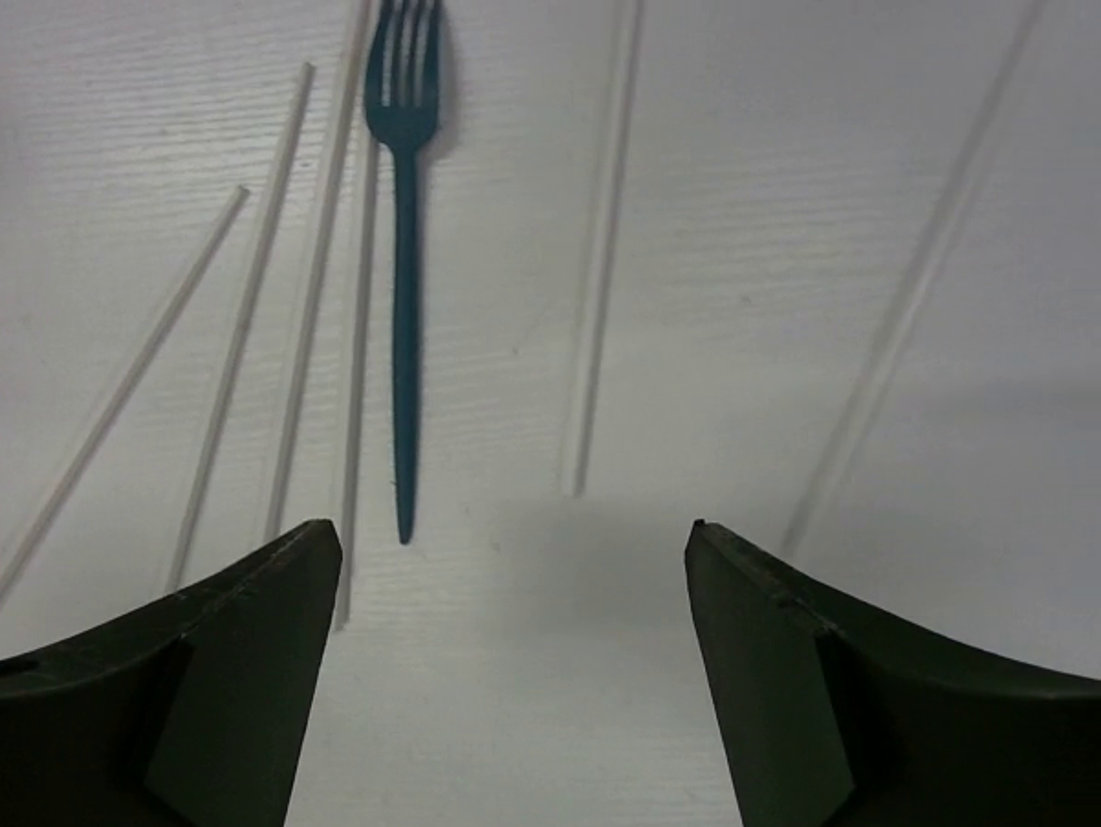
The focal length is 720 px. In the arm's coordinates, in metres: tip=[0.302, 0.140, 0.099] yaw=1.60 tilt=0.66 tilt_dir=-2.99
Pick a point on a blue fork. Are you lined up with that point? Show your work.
Blue fork: pixel (402, 59)
Where the gripper would land if it went straight down: (539, 440)
Error right in the image ≈ -0.041 m
Error up in the image ≈ 0.117 m
Image right, in the arm's axes = (cos(yaw), sin(yaw)) = (cos(1.60), sin(1.60)) = (-0.029, 1.000)
Image up, in the arm's axes = (-sin(yaw), cos(yaw)) = (-1.000, -0.029)
Move = error right × image right + error up × image up = -0.041 × (-0.029, 1.000) + 0.117 × (-1.000, -0.029) = (-0.116, -0.044) m
Goal = tip + move = (0.302, 0.140) + (-0.116, -0.044) = (0.186, 0.096) m
Length of the move = √((-0.116)² + (-0.044)²) = 0.124 m
Lined up (within 0.02 m)? 0.124 ≥ 0.02, so no
